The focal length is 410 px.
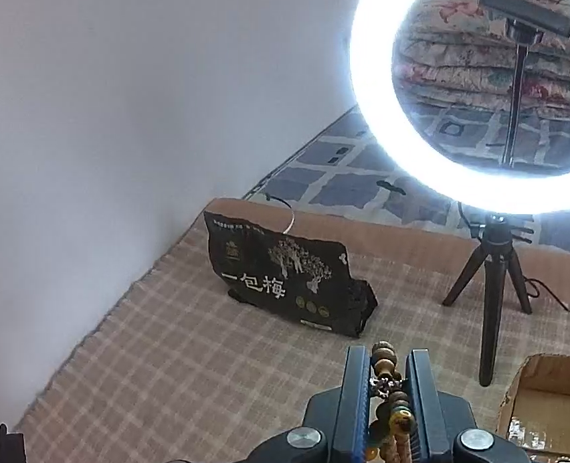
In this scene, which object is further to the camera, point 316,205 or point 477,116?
point 477,116

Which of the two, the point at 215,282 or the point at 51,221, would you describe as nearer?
the point at 51,221

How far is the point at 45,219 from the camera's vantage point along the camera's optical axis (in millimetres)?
564

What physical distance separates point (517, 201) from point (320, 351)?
315 mm

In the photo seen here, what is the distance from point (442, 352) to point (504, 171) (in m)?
0.25

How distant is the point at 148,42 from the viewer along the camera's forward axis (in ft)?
2.10

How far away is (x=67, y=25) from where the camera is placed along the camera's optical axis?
508 mm

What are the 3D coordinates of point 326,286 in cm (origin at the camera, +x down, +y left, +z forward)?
(6.6, -5.0, 49.3)

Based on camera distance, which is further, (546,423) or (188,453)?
(188,453)

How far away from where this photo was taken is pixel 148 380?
54.3 centimetres

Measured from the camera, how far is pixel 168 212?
0.77 metres

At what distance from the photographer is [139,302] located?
68.2 centimetres

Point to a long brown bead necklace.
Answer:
[391, 455]

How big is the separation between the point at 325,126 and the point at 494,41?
20.90 inches

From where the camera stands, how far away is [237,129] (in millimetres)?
877

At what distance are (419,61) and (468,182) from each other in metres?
0.88

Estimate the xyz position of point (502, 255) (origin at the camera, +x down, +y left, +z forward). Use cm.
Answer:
(2.3, -22.1, 37.8)

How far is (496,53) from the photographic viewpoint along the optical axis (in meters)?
0.93
